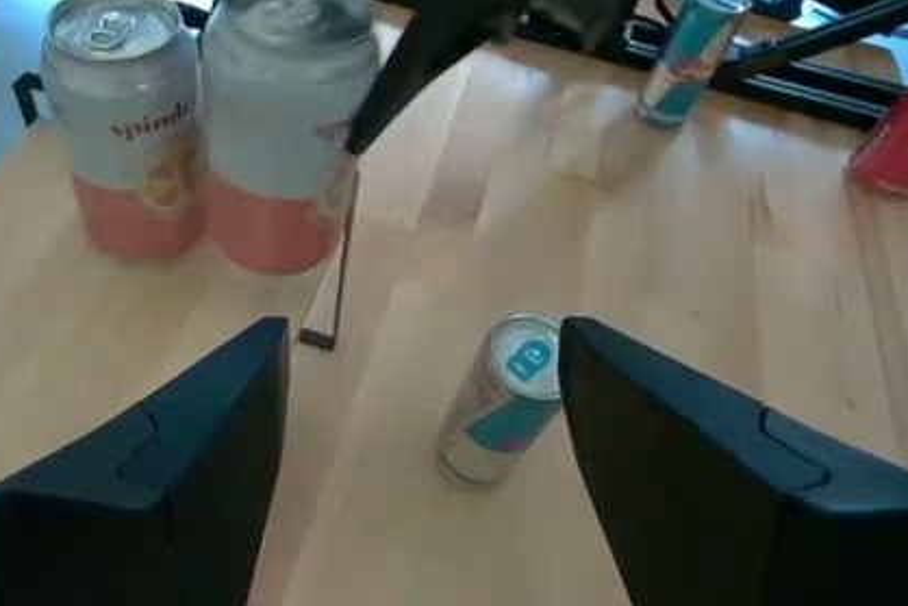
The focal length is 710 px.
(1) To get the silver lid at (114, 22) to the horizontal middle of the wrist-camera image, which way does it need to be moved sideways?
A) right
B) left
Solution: A
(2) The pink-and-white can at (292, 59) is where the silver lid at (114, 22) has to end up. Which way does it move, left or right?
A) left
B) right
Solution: B
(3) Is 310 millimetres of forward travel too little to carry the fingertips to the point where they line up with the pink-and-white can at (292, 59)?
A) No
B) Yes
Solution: A
